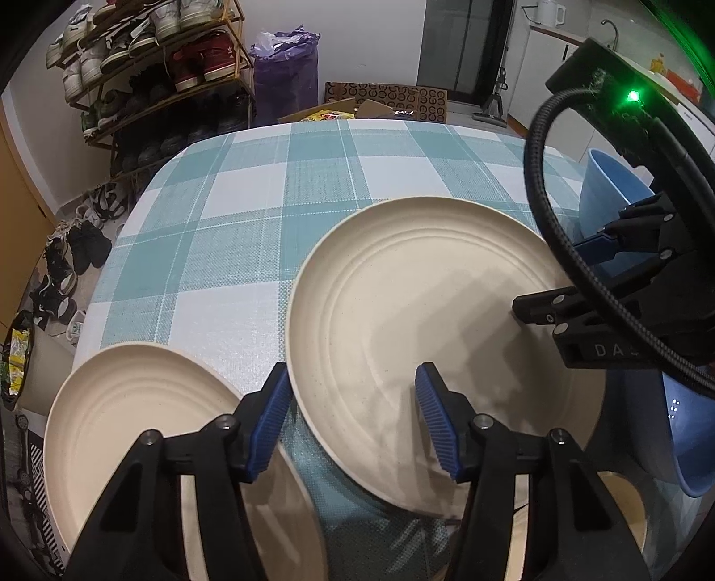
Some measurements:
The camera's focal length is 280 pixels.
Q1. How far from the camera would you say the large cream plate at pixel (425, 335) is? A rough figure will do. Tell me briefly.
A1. 155 mm from the camera.

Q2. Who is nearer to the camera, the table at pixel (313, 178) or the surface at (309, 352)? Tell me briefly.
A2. Looks like the surface at (309, 352).

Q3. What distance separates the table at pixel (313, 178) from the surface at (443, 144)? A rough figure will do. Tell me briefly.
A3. approx 178 mm

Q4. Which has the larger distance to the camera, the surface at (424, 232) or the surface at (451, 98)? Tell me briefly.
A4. Probably the surface at (451, 98).

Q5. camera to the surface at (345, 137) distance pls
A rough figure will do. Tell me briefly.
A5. I'd say 285 mm.

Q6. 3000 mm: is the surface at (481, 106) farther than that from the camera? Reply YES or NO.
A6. NO.

